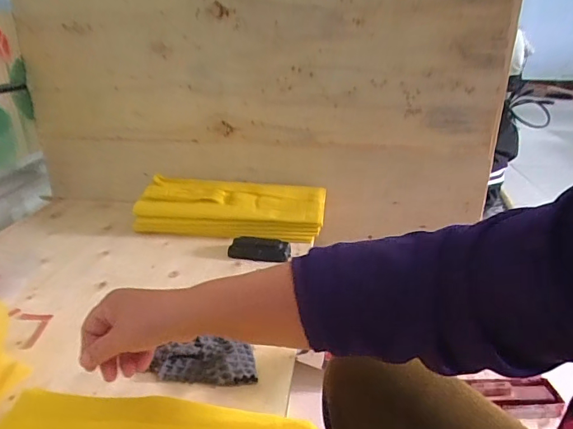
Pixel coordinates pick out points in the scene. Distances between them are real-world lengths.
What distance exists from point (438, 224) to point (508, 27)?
1.367 ft

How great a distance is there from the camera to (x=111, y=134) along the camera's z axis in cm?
97.9

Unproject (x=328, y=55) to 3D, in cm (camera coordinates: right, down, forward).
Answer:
(8.5, -32.4, 86.7)

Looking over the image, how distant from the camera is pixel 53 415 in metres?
0.406

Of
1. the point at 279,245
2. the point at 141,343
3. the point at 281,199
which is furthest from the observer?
the point at 281,199

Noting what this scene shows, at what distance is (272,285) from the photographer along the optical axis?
0.386 meters

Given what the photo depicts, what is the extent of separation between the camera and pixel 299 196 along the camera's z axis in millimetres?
894

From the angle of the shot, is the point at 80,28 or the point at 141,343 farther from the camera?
the point at 80,28

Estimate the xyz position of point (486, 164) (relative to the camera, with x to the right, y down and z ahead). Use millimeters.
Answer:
(416, -104, 888)

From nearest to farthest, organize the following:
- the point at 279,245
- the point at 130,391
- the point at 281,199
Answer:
the point at 130,391 < the point at 279,245 < the point at 281,199

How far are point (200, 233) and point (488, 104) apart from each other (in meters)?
0.641

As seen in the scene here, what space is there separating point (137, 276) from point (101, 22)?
1.855 ft

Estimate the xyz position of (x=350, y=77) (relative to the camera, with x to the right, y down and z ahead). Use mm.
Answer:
(134, -288, 894)

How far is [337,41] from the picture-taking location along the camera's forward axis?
0.858 m

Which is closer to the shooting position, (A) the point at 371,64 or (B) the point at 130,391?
(B) the point at 130,391

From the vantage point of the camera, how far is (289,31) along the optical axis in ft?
2.849

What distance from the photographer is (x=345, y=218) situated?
96.2cm

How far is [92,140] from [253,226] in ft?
1.492

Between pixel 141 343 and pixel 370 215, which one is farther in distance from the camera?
pixel 370 215

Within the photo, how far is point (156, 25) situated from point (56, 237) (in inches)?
19.15

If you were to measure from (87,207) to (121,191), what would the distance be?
9.0cm

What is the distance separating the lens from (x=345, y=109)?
905 mm

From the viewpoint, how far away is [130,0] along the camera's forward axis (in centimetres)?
89.5
